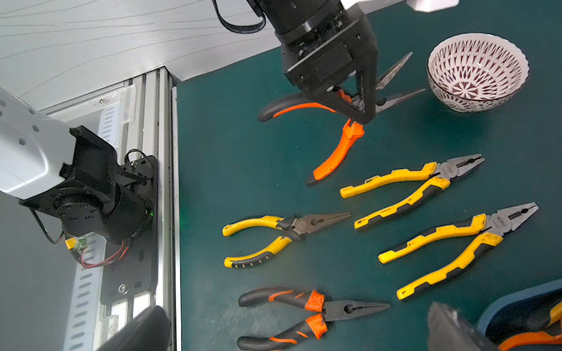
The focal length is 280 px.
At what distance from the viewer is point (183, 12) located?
1.567ft

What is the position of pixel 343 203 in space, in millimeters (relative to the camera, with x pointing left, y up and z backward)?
(-84, -34, -363)

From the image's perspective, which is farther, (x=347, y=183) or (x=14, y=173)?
(x=347, y=183)

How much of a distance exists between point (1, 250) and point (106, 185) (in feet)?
0.96

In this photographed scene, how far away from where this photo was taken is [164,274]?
0.37 metres

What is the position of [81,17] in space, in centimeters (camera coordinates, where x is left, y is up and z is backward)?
(33.2, 24.7, -46.7)

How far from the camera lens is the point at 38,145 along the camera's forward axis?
257 mm

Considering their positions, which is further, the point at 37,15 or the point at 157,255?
the point at 37,15

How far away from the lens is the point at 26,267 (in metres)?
0.43

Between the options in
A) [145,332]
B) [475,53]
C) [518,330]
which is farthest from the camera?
[475,53]

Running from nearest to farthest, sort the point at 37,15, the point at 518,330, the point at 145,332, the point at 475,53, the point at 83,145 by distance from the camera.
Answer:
the point at 145,332, the point at 518,330, the point at 83,145, the point at 475,53, the point at 37,15

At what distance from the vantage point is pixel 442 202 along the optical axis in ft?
1.10

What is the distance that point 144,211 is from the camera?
396 millimetres

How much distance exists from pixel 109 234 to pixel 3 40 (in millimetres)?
402

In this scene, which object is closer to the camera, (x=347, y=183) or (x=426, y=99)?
(x=347, y=183)

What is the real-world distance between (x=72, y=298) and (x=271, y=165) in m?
0.32

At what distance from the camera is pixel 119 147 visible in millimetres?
505

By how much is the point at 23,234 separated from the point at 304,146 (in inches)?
18.32

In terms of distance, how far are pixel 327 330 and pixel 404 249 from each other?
0.390ft

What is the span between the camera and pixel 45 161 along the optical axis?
26.2cm

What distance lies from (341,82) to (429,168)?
0.20m

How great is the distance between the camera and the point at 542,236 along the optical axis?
295mm

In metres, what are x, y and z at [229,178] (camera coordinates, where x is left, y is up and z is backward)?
(0.076, -0.003, -0.424)
